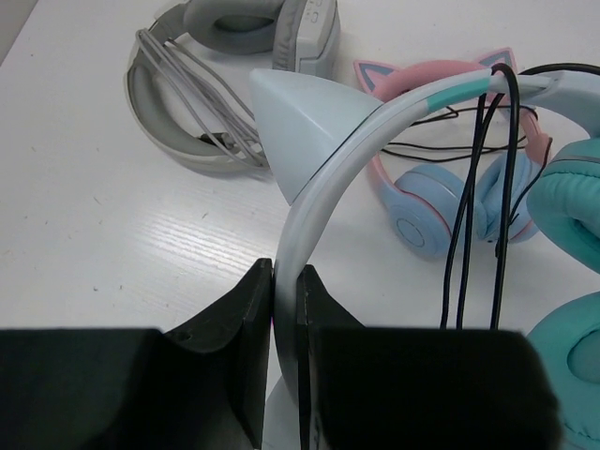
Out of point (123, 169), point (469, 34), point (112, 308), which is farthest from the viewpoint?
point (469, 34)

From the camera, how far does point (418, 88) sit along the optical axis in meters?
0.121

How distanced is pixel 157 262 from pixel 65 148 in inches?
6.48

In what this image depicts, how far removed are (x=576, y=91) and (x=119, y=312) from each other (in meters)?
0.385

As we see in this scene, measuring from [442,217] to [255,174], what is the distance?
0.627 ft

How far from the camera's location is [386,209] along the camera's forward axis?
37.8 centimetres

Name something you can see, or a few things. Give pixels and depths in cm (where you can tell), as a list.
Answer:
- black cable [469,216]
- cat-ear point [300,127]: 12.4 cm
- teal cups [572,202]: 14.1 cm

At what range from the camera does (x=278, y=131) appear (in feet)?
0.425

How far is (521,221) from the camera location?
0.999 ft

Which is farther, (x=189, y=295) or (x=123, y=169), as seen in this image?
(x=123, y=169)

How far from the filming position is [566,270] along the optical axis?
1.201ft

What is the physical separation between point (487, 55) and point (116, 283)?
452mm

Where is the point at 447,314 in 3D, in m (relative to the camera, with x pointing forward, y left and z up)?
(0.358, -0.144, -0.084)

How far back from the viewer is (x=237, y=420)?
0.233 ft

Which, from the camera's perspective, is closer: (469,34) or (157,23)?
(157,23)

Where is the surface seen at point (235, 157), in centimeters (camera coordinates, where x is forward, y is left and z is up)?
(34.3, 6.0, 6.6)

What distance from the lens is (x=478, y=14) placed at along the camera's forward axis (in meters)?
0.420

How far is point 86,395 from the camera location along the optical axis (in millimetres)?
32
